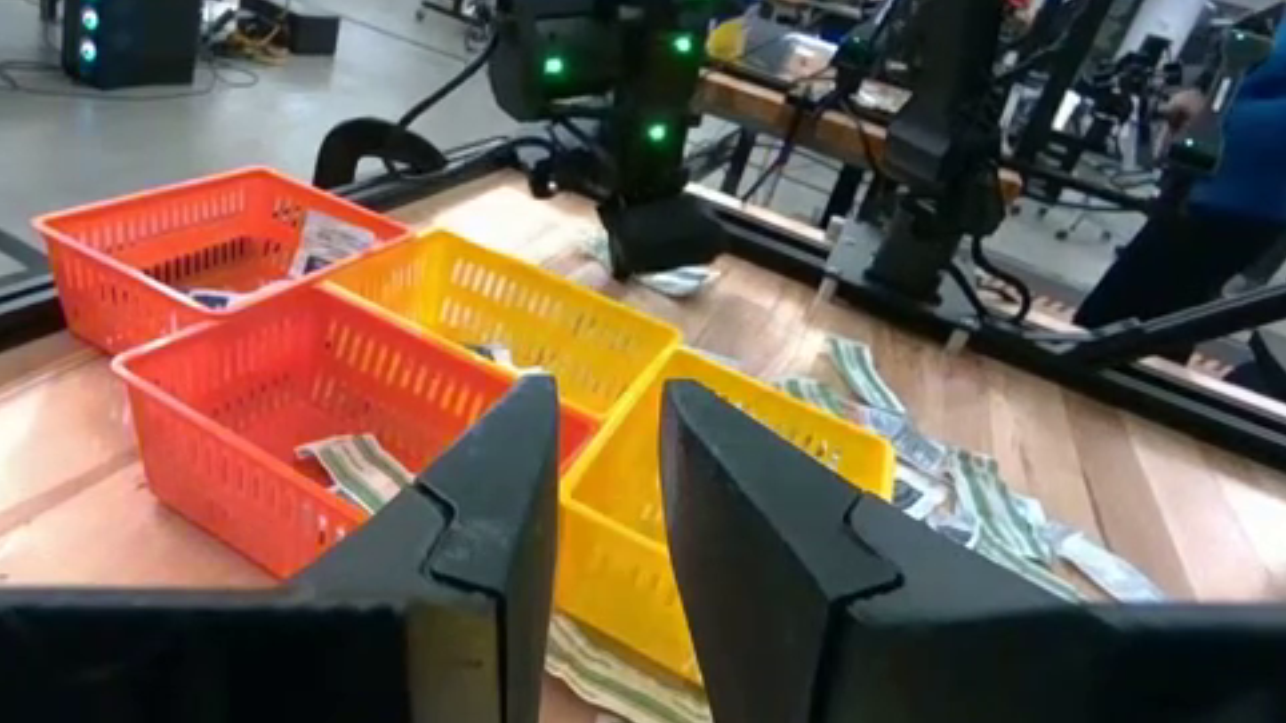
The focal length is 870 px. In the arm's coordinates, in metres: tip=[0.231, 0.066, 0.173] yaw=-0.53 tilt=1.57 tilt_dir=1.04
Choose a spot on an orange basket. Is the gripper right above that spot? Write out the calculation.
Orange basket: pixel (241, 230)
Spot straight below the gripper: below the picture
Offset right in the picture ≈ -0.153 m
Offset up in the picture ≈ 0.384 m
Picture right, in the arm's axes = (cos(yaw), sin(yaw)) = (cos(-0.53), sin(-0.53)) = (0.863, -0.506)
Picture up, in the arm's axes = (-sin(yaw), cos(yaw)) = (0.506, 0.863)
Move = offset right × picture right + offset up × picture up = -0.153 × (0.863, -0.506) + 0.384 × (0.506, 0.863) = (0.062, 0.409) m
New position = tip + move = (0.231, 0.066) + (0.062, 0.409) = (0.293, 0.475) m
Length of the move = √(0.062² + 0.409²) = 0.414 m
Lined up (within 0.02 m)? 0.414 ≥ 0.02, so no
